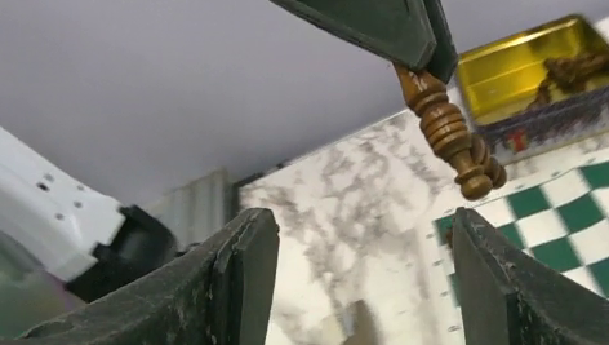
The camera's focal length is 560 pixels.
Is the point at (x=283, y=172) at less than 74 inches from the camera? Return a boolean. True
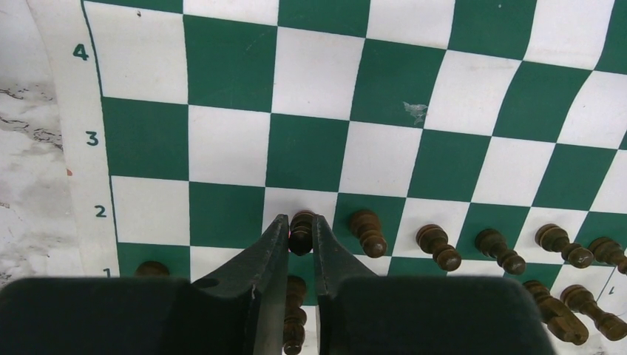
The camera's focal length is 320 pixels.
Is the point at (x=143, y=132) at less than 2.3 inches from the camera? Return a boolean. False
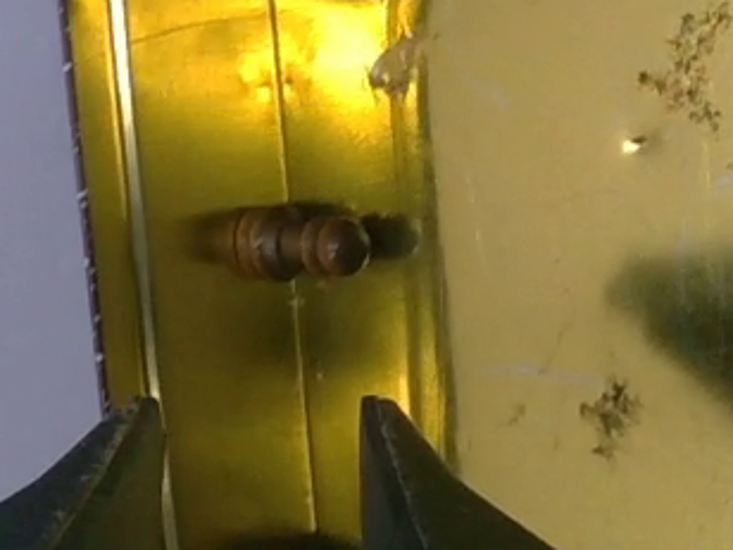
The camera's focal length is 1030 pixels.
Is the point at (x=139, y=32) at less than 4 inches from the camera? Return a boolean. False
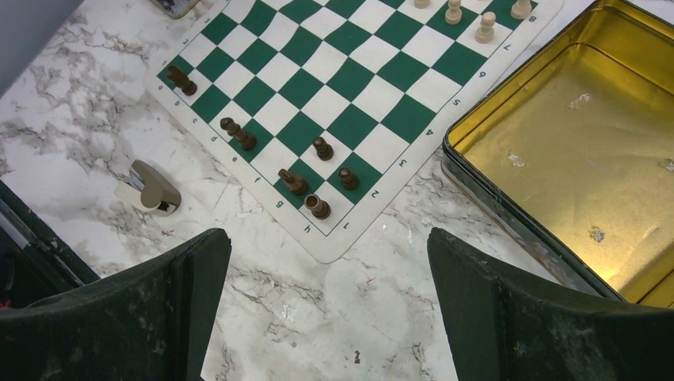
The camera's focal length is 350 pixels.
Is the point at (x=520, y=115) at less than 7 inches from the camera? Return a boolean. False
